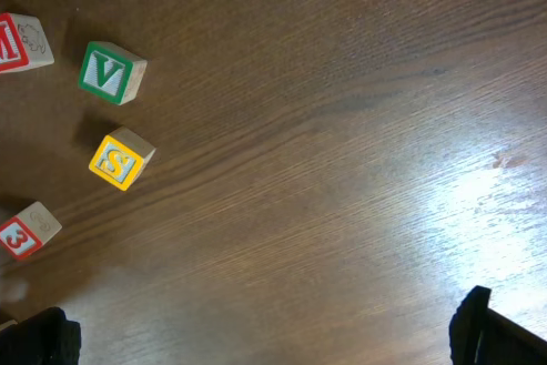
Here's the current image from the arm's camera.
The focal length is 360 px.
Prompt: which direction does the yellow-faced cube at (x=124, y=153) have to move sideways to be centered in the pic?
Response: right

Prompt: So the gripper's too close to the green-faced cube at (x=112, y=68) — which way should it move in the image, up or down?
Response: down

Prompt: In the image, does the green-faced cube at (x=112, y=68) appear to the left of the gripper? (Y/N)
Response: Y

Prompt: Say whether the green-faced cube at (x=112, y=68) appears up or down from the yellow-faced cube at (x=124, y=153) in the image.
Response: up

